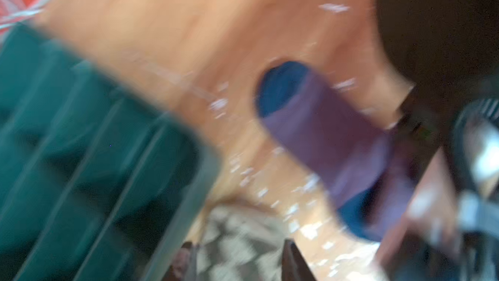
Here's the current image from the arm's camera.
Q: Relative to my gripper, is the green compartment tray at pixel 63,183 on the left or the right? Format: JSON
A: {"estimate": "left"}
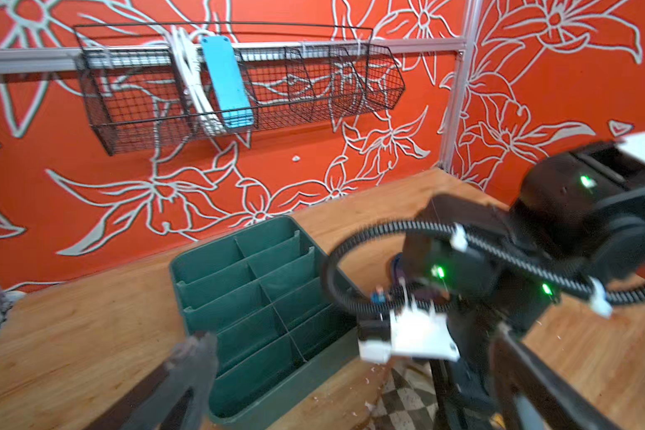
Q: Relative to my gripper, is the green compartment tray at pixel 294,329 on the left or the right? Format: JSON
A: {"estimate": "left"}
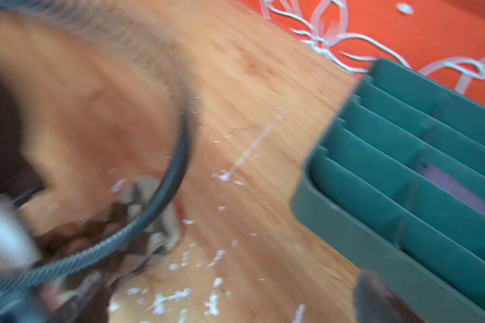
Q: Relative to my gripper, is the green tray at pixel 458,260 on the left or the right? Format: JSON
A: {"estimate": "right"}
